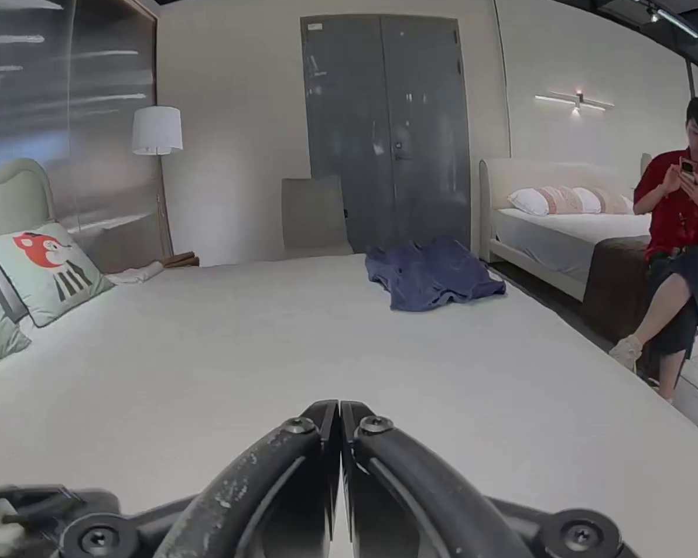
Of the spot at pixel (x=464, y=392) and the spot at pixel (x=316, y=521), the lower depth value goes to the spot at pixel (x=316, y=521).
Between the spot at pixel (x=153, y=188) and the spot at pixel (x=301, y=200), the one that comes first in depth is the spot at pixel (x=301, y=200).
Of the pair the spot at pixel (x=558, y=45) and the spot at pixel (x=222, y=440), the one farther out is the spot at pixel (x=558, y=45).
